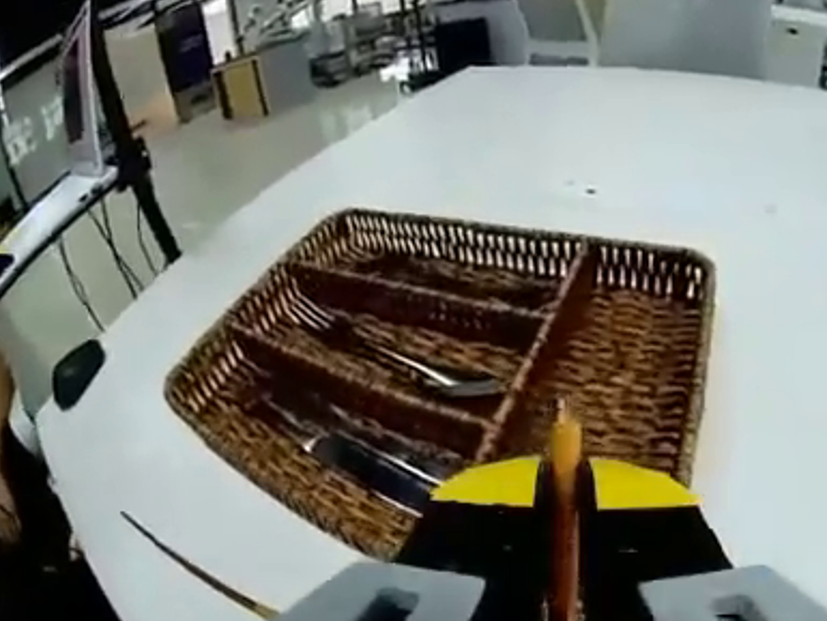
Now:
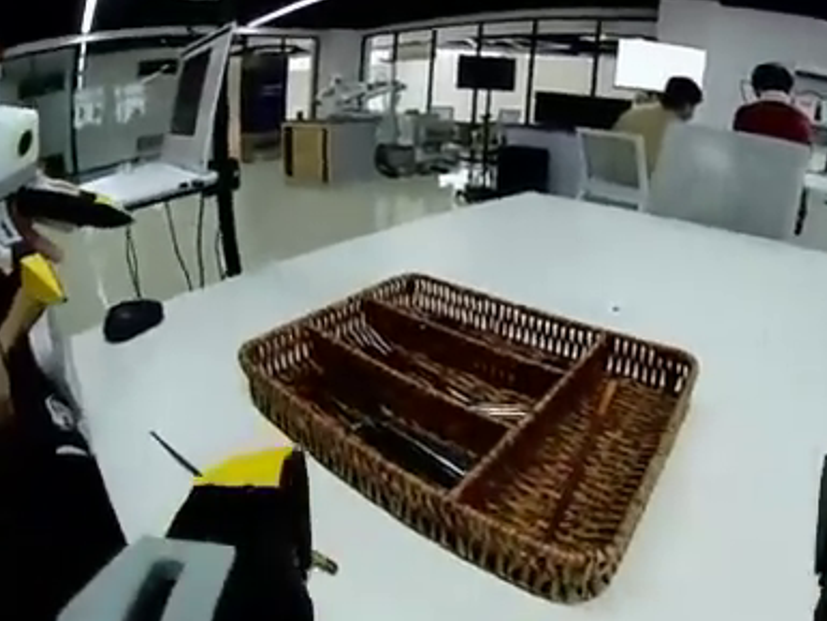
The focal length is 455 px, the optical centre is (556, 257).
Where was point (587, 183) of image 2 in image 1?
[531, 46]
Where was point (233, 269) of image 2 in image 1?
[172, 254]
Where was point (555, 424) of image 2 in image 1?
[546, 383]
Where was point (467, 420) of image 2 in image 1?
[435, 418]
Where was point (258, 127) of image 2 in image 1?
[190, 82]
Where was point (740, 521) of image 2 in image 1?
[794, 471]
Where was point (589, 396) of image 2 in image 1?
[583, 330]
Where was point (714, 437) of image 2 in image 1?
[744, 354]
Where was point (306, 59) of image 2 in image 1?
[220, 0]
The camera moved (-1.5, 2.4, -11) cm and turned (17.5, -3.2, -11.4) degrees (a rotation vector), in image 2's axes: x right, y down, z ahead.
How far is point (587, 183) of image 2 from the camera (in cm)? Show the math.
Match in image 1: (531, 46)
Lens distortion: too large to triangulate
Depth by eye ≈ 250.8 cm
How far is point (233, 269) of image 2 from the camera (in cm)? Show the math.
Match in image 1: (172, 254)
Lens distortion: too large to triangulate
Depth by eye ≈ 75.4 cm
